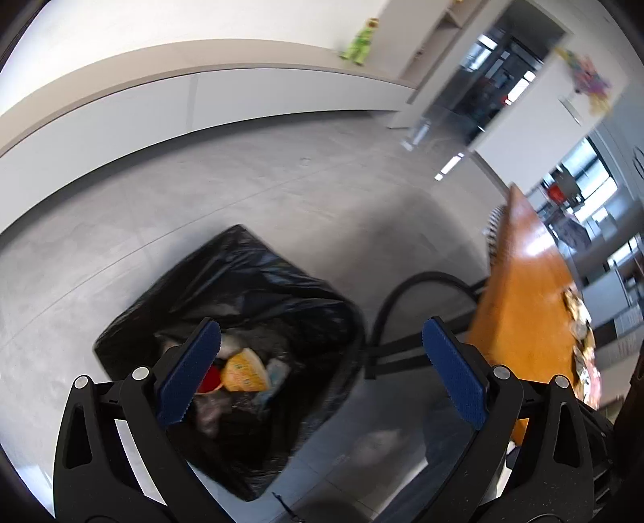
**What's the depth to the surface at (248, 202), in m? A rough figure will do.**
0.70 meters

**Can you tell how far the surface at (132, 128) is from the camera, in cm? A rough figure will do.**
38 centimeters

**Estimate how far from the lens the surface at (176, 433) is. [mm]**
267 millimeters

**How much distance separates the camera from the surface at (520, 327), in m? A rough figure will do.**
0.23 meters

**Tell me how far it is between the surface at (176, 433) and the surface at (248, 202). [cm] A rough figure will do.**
62 centimeters

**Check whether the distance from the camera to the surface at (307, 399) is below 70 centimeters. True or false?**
true

